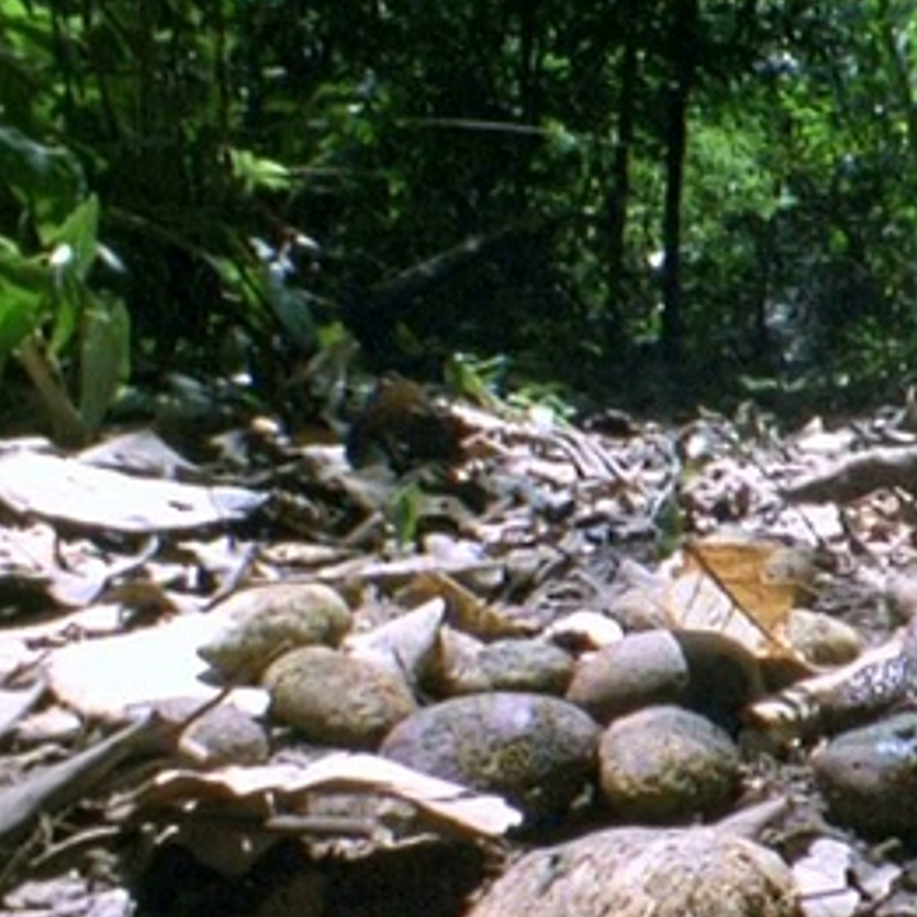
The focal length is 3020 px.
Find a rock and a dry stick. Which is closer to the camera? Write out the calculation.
Rock: at (649, 908), depth ≈ 91.9 cm
Dry stick: at (29, 806), depth ≈ 107.3 cm
Comparison: 91.9 < 107.3
Answer: rock
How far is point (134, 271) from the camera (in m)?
1.141
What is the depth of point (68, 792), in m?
1.065
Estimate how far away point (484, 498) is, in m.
1.087
